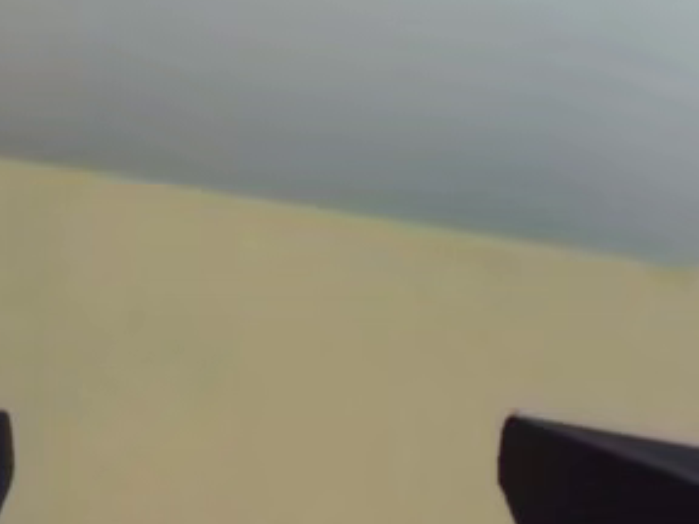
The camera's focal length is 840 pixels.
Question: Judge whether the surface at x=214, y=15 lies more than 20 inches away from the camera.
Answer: yes

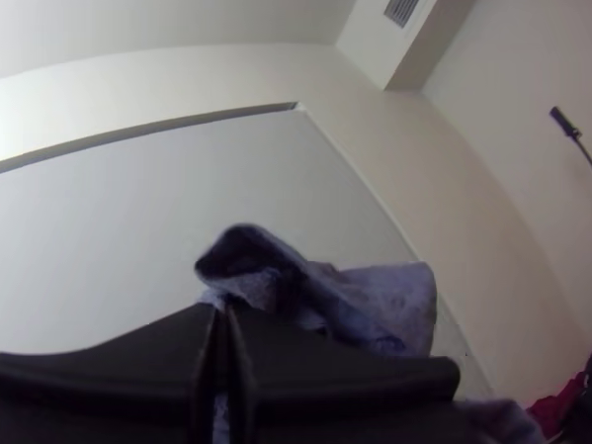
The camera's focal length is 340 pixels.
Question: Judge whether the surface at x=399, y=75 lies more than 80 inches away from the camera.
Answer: no

